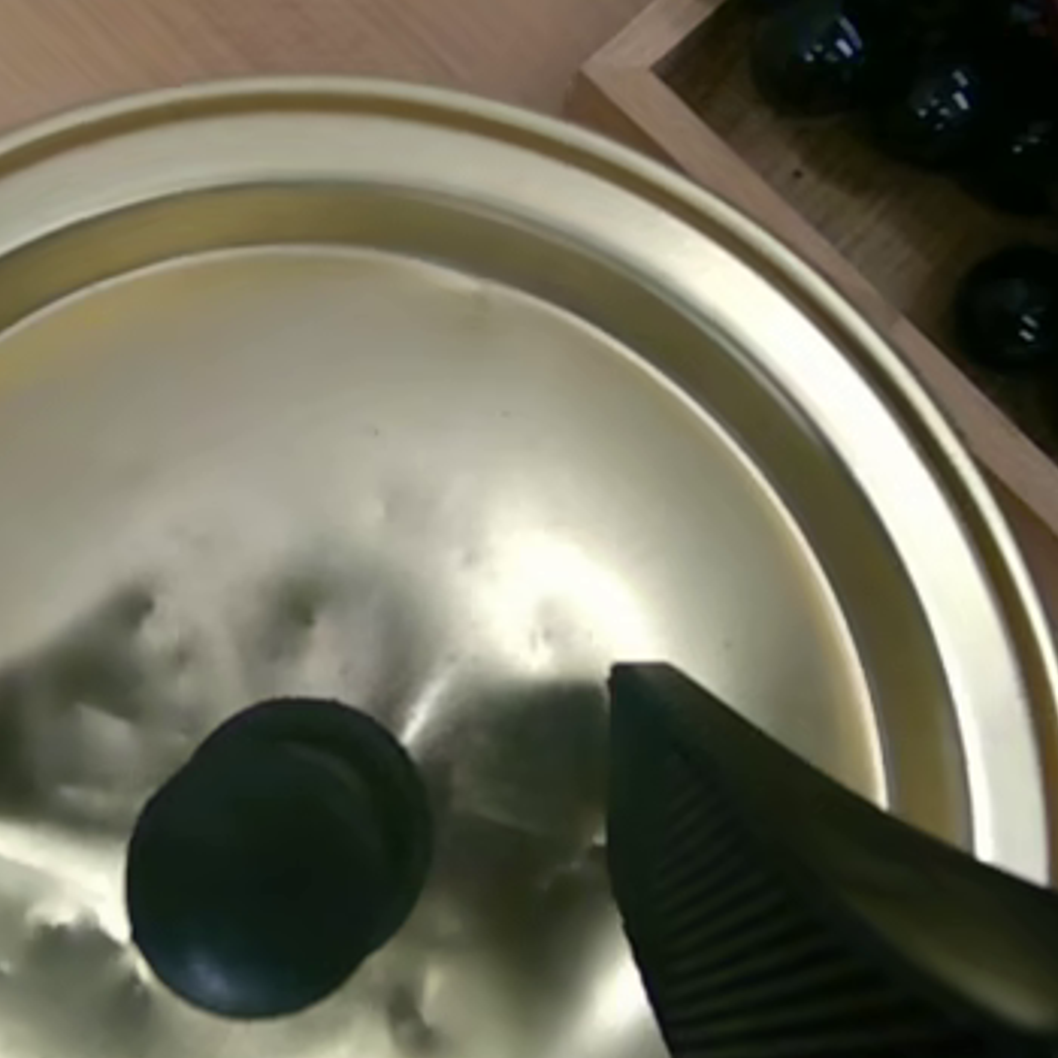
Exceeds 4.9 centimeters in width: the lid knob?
No.
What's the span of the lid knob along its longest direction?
Looks like 3.4 centimeters.
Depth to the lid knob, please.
Close to 10.3 centimeters.
